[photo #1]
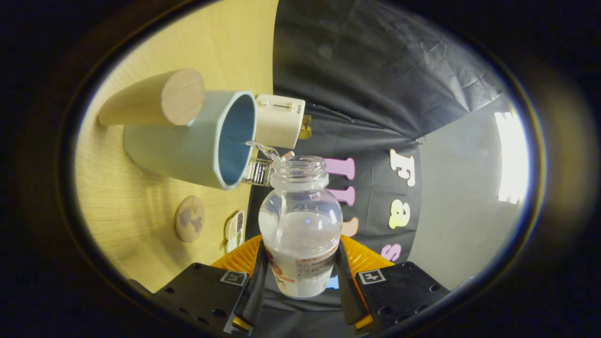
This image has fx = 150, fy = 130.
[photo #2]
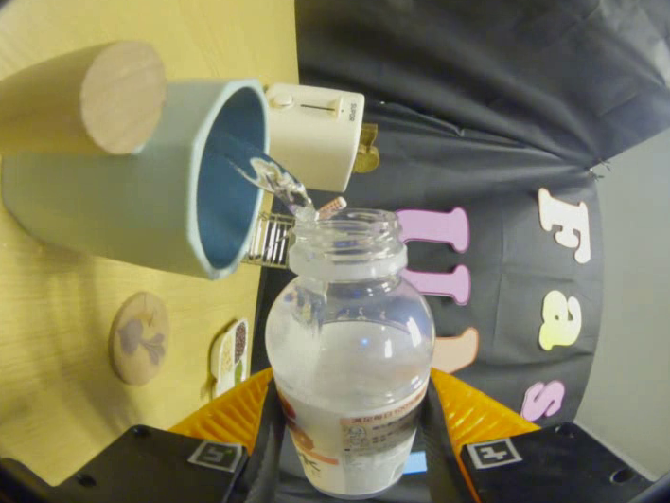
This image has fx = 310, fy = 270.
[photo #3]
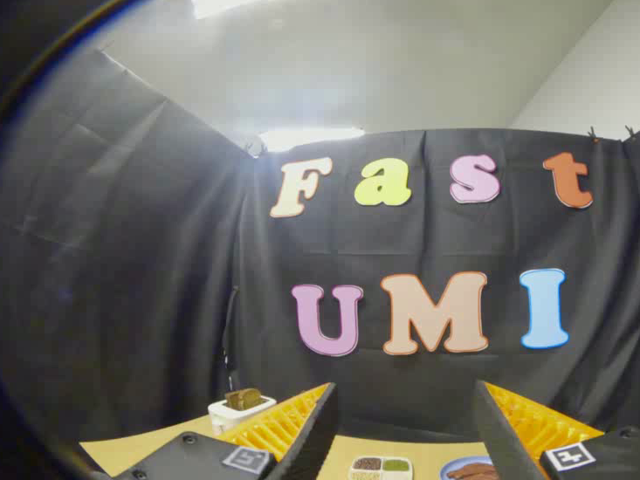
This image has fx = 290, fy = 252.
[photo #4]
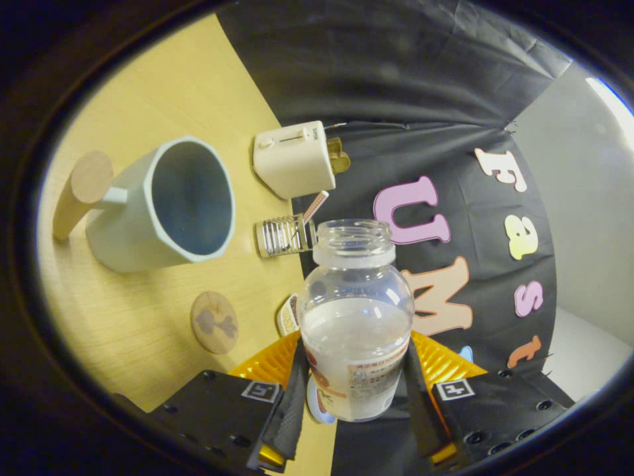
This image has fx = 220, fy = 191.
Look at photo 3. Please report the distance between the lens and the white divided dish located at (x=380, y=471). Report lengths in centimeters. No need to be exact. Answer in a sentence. The depth is 43 centimetres.
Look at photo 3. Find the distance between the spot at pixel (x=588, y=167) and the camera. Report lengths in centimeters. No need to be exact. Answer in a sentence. Its depth is about 73 centimetres.
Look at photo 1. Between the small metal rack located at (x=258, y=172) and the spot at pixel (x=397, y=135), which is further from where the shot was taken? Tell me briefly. The spot at pixel (x=397, y=135).
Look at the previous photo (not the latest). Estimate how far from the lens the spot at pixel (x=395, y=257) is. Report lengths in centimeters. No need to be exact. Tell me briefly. 94 centimetres, roughly.
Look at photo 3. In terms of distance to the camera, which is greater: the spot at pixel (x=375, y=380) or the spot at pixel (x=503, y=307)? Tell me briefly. Farther: the spot at pixel (x=375, y=380)
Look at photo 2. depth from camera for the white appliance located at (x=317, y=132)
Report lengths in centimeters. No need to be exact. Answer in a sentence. Its depth is about 42 centimetres.
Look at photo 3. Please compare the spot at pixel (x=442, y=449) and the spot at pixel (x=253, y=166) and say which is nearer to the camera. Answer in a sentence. The spot at pixel (x=442, y=449) is closest.
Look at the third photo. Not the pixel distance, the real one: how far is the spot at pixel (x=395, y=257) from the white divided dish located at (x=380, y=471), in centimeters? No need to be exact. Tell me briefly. Best guess: 75 centimetres.
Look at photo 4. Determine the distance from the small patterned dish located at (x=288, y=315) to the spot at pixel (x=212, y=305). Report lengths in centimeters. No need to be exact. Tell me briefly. approx 19 centimetres
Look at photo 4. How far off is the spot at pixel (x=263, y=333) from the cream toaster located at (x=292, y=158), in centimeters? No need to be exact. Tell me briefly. Around 37 centimetres.
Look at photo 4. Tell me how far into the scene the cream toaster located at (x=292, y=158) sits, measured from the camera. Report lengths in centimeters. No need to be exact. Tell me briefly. 42 centimetres from the camera.
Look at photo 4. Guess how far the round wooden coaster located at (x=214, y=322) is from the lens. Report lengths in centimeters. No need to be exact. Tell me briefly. 19 centimetres.
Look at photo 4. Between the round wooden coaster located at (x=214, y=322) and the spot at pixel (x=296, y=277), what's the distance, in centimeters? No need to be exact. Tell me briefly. Looks like 31 centimetres.
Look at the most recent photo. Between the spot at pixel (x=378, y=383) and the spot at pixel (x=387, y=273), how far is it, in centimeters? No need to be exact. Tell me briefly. Around 7 centimetres, point to point.
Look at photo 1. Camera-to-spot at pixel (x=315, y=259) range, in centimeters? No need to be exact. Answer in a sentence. The depth is 9 centimetres.
